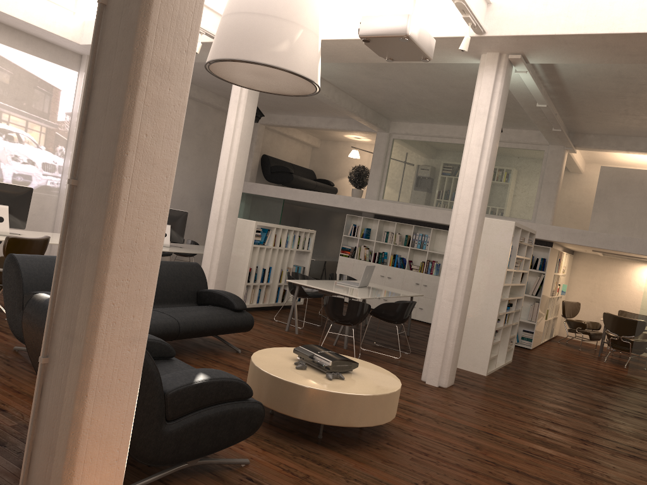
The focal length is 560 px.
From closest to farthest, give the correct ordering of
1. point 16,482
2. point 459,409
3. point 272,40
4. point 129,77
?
point 129,77 → point 16,482 → point 272,40 → point 459,409

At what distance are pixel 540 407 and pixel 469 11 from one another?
5.61m

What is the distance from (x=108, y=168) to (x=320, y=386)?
3189 mm

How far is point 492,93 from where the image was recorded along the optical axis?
8.19m

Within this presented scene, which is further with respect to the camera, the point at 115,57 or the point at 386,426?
the point at 386,426

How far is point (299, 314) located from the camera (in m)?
12.6

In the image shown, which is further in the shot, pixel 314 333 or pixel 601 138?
pixel 601 138

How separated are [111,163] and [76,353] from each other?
3.23 feet

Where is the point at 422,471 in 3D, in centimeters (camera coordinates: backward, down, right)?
(-516, 211, 91)

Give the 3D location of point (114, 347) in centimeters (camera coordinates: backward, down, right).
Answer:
(-294, 55, -110)

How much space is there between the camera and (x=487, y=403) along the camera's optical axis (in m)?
7.88

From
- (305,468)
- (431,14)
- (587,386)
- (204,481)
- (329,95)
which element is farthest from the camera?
(329,95)

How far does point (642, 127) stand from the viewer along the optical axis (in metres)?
12.0

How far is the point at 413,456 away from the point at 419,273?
31.5ft

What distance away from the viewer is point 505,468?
558 centimetres

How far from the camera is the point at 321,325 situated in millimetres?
11522

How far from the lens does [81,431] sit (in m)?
2.86

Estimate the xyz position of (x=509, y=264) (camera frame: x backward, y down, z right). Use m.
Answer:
(-10.16, 0.40, 3.37)

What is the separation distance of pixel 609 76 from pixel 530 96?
128 centimetres

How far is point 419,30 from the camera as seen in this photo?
557 cm

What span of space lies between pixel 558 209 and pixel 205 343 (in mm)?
12929

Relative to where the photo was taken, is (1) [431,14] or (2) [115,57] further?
(1) [431,14]

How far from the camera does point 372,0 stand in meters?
8.61
